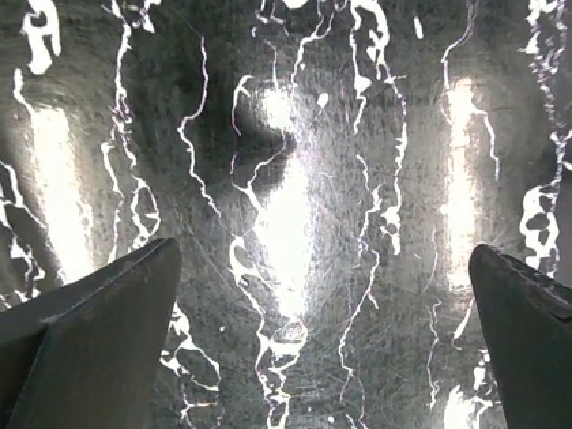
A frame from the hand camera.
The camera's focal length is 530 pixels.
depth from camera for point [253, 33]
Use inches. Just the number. 9.3
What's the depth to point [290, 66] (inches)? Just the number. 9.6
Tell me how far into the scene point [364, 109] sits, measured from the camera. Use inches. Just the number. 10.1
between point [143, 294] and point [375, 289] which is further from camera point [375, 289]
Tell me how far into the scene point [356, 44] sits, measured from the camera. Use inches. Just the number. 9.7
